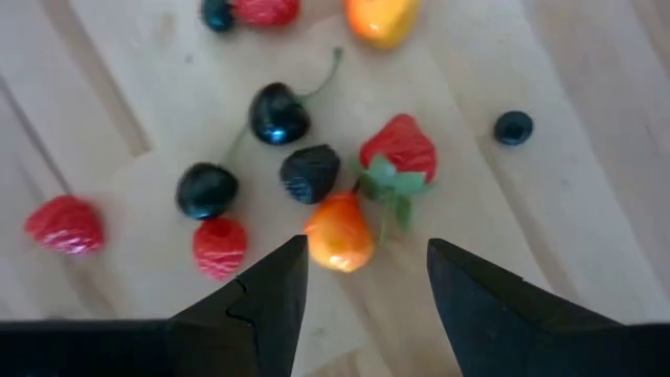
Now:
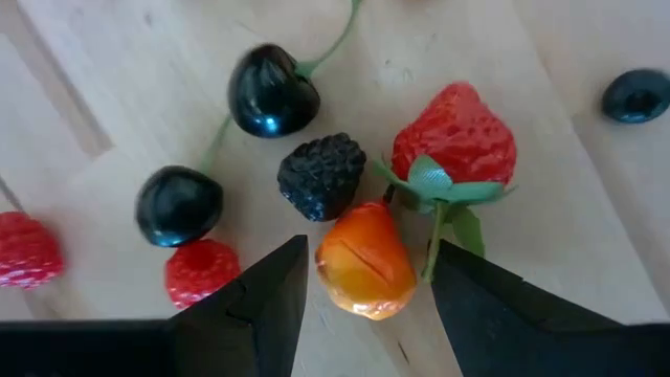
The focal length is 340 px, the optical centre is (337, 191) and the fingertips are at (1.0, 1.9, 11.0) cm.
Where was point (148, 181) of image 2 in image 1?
[185, 172]
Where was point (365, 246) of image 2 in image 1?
[340, 221]
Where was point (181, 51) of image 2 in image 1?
[212, 83]
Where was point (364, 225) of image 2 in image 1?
[339, 207]
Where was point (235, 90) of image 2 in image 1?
[253, 112]
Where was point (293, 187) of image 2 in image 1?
[291, 178]
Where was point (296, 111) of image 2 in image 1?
[294, 127]
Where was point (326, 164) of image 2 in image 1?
[313, 164]
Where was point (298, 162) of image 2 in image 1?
[294, 161]
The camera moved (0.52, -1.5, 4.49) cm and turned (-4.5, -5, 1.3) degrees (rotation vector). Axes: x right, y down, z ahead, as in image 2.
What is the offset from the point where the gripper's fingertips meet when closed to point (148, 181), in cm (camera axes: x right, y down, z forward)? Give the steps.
Match in image 1: (185, 172)
Lens distortion: small
With the camera's turn undone = (185, 172) rotated by (4.5, 5, -1.3) degrees = (218, 149)
Disparity in x = 218 - 148 = 70 px
Pixels from centre = 218 - 337 = -119 px
Depth = (focal length * move right - pixels from centre * move ahead) / disparity = (340 * 0.52 - (-119) * 4.49) / 70 = (176.8 - (-534.31)) / 70 = 711.11 / 70 = 10.2 cm
Right of the camera = (x - centre x) * depth / focal length = (148 - 337) * 10.2 / 340 = -5.7 cm
Down from the camera = (y - centre y) * depth / focal length = (181 - 191) * 10.2 / 340 = -0.3 cm
Offset = (right, down, depth) - fingertips = (-5.7, -0.3, 10.2) - (1.0, 1.9, 11.0) = (-6.7, -2.2, -0.8) cm
Would the fingertips close on that exact spot? no
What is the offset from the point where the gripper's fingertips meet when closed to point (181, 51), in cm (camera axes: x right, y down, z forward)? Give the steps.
Match in image 1: (212, 83)
Lens distortion: small
With the camera's turn undone = (212, 83) rotated by (4.5, 5, -1.3) degrees = (239, 59)
Disparity in x = 239 - 181 = 58 px
Pixels from centre = 239 - 337 = -98 px
Depth = (focal length * move right - pixels from centre * move ahead) / disparity = (340 * 0.52 - (-98) * 4.49) / 58 = (176.8 - (-440.02)) / 58 = 616.82 / 58 = 10.6 cm
Right of the camera = (x - centre x) * depth / focal length = (181 - 337) * 10.6 / 340 = -4.9 cm
Down from the camera = (y - centre y) * depth / focal length = (51 - 191) * 10.6 / 340 = -4.4 cm
Offset = (right, down, depth) - fingertips = (-4.9, -4.4, 10.6) - (1.0, 1.9, 11.0) = (-5.9, -6.3, -0.4) cm
Would the fingertips close on that exact spot? no
